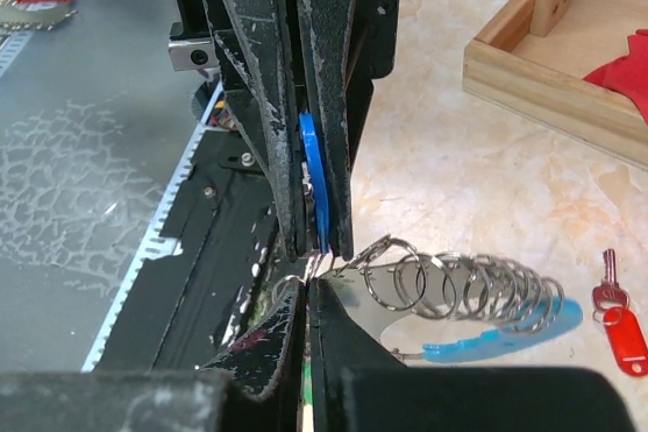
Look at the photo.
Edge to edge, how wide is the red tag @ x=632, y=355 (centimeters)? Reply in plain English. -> The real width of the red tag @ x=632, y=355 is roughly 2.3 centimeters.
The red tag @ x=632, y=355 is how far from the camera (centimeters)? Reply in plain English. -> The camera sees the red tag @ x=632, y=355 at a depth of 31.3 centimeters.
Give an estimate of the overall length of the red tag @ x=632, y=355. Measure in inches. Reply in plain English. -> At full length, the red tag @ x=632, y=355 measures close to 1.9 inches.
